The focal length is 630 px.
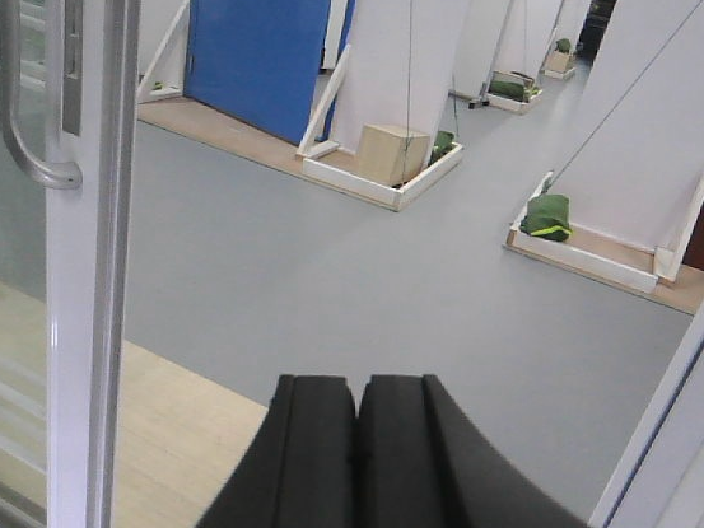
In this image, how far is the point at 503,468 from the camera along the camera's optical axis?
0.284ft

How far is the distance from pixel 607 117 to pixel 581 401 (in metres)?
1.677

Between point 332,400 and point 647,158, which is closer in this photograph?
point 332,400

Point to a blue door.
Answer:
(264, 40)

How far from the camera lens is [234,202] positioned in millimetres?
2691

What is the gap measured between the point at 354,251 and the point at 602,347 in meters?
0.979

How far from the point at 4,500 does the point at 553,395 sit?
145.0 cm

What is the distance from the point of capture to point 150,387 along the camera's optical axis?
61.35 inches

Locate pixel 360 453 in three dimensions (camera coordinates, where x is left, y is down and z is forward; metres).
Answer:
(-0.001, 0.027, 0.091)

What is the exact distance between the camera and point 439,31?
311.1cm

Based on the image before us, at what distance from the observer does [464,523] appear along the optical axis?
2.89 inches

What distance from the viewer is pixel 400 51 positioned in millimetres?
3220

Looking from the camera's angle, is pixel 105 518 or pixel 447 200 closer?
pixel 105 518

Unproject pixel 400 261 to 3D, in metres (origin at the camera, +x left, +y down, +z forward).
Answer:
(-0.194, -0.010, 2.511)

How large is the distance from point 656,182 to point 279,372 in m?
2.221

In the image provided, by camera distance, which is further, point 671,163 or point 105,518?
point 671,163

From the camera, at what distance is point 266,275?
219.2cm

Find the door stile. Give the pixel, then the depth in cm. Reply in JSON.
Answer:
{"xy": [85, 286], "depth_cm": 77.5}

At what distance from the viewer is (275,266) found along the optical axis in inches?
88.97
